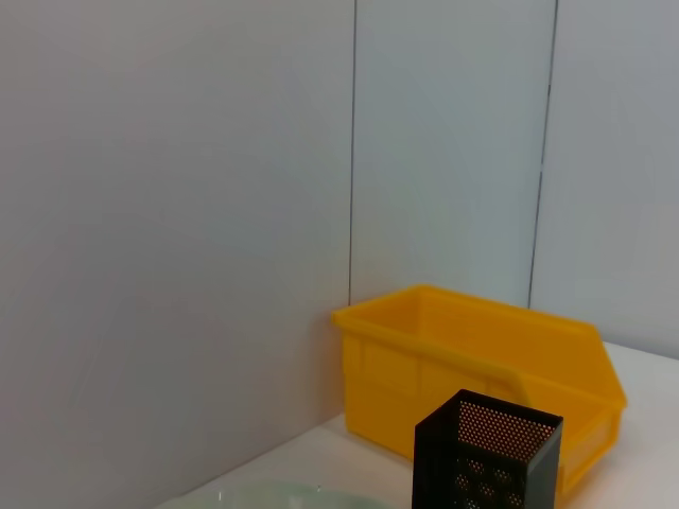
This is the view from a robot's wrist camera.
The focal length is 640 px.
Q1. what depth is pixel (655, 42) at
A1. about 0.794 m

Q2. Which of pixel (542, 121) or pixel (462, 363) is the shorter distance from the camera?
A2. pixel (462, 363)

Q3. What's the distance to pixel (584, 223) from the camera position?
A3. about 0.885 m

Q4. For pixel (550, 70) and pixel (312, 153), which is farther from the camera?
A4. pixel (550, 70)

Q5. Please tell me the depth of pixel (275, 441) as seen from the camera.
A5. about 0.594 m

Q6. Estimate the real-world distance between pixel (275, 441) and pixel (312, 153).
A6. about 0.264 m

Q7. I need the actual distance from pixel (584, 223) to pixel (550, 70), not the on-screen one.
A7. about 0.211 m

